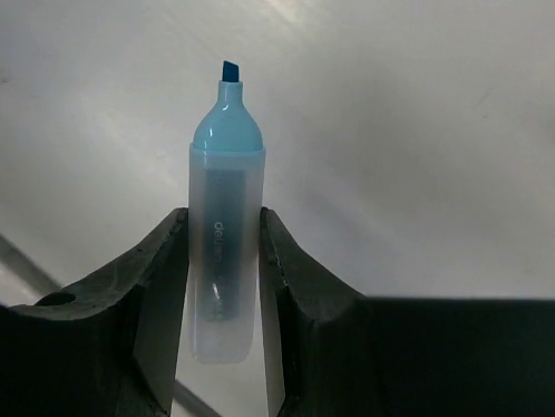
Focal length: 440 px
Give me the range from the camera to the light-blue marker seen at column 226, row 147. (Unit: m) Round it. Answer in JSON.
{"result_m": 0.13}
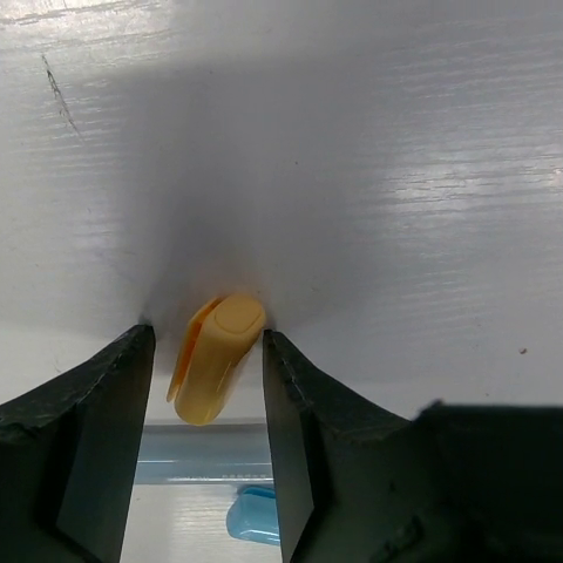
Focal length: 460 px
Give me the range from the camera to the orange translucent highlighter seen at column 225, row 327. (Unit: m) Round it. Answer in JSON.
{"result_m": 0.13}
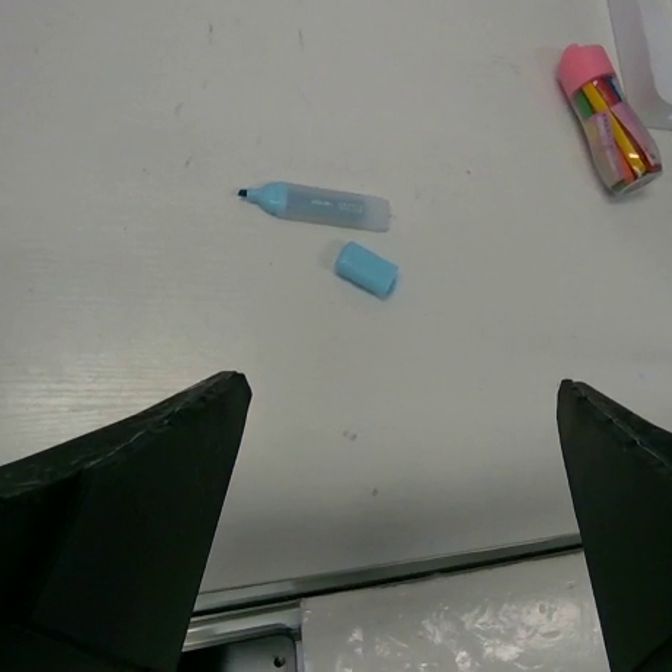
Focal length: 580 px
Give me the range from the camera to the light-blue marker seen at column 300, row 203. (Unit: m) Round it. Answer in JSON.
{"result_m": 0.39}
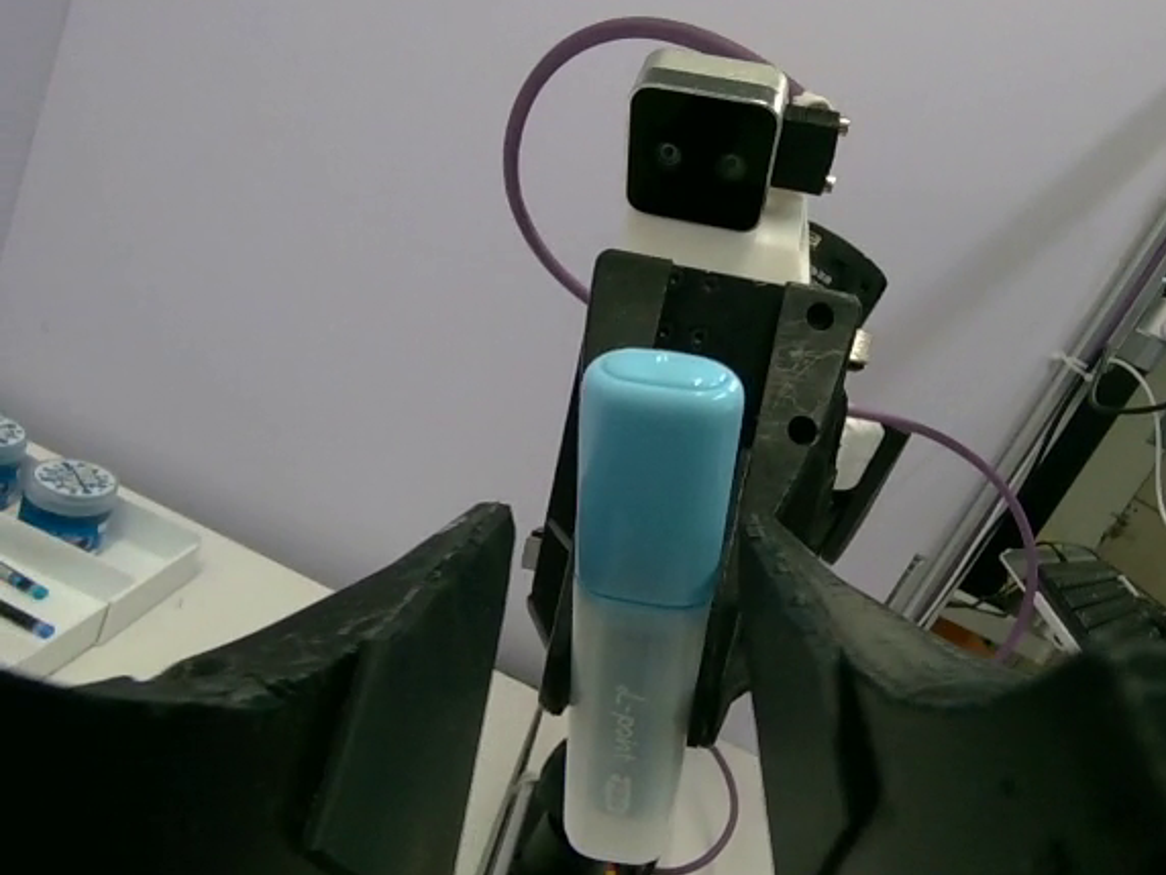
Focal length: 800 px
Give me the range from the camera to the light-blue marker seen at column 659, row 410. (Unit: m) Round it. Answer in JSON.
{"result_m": 0.11}
